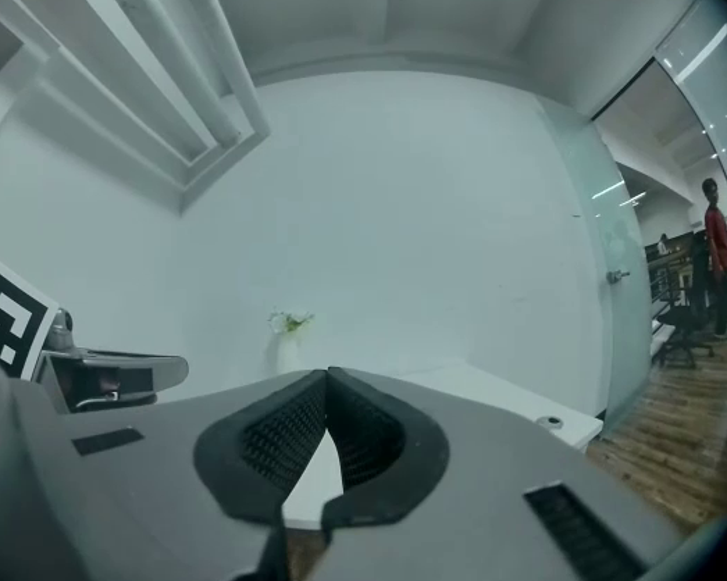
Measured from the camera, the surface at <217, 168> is 0.865 metres away.
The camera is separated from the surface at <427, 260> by 0.907 metres.
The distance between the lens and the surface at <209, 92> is 0.530 metres.
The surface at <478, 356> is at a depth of 0.888 metres.
